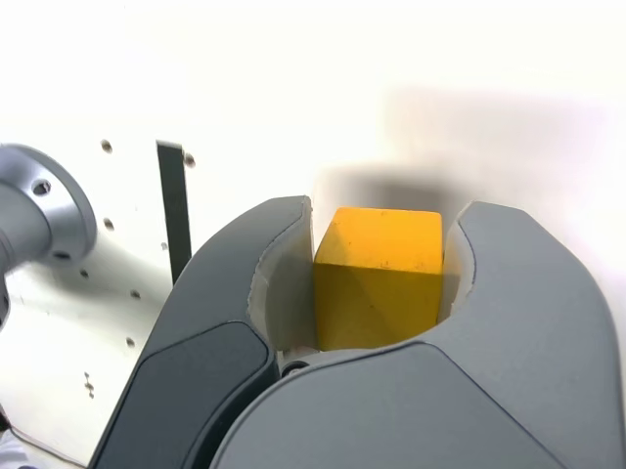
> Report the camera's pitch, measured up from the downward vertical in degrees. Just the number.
32
